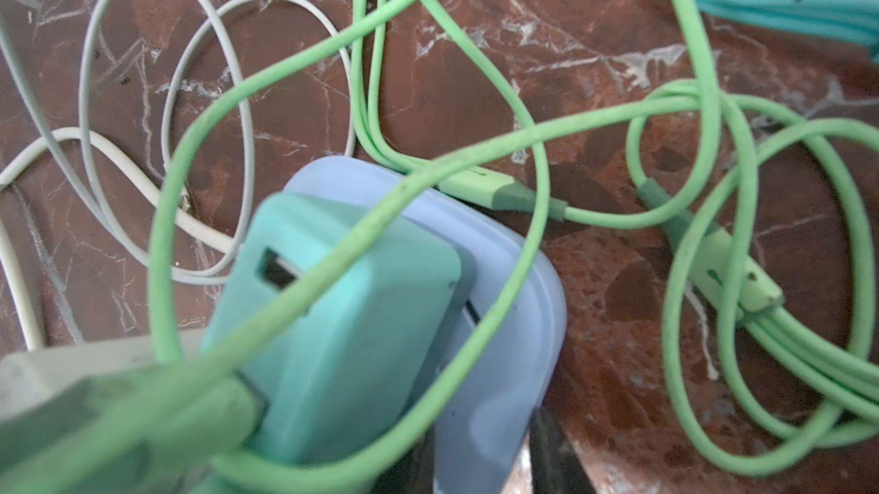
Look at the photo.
Input: How big is the gap between the gripper tips and the blue socket near [513, 340]? Use cm. No need to be exact.
Output: 2cm
